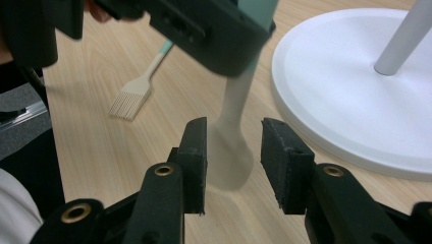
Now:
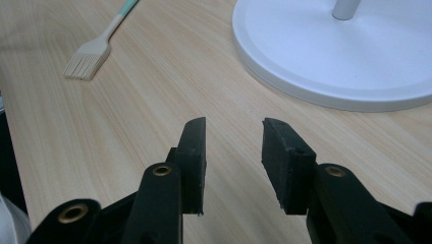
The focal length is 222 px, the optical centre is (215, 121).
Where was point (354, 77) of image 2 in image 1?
[399, 141]
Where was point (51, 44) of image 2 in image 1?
[97, 79]
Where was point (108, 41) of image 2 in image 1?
[150, 80]
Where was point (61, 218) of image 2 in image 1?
on the gripper
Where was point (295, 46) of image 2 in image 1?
[336, 101]
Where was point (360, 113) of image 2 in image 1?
[406, 180]
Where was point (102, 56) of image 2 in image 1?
[144, 96]
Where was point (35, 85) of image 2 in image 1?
[82, 121]
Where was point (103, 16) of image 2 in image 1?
[145, 53]
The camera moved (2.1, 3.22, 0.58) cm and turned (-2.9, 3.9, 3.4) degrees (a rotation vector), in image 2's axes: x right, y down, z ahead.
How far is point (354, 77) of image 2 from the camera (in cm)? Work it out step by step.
Same point in image 1: (399, 141)
Lens distortion: small
Without the rotation = (399, 141) rotated by (2.9, -3.9, -3.4) degrees = (375, 119)
Shift in y = 119 - 77 = 42 px
Pixels from centre = 119 - 121 = -2 px
Depth = (focal length * move down - pixels from centre * move ahead) / shift = (222 * 3.22 - (-2) * 0.58) / 42 = (714.84 - (-1.16)) / 42 = 716 / 42 = 17.0 cm
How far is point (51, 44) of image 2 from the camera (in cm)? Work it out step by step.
Same point in image 1: (97, 79)
Lens distortion: small
Without the rotation = (97, 79) rotated by (2.9, -3.9, -3.4) degrees = (73, 73)
Shift in y = 73 - 44 = 29 px
Pixels from centre = 73 - 121 = -48 px
Depth = (focal length * move down - pixels from centre * move ahead) / shift = (222 * 3.22 - (-48) * 0.58) / 29 = (714.84 - (-27.84)) / 29 = 742.68 / 29 = 25.6 cm
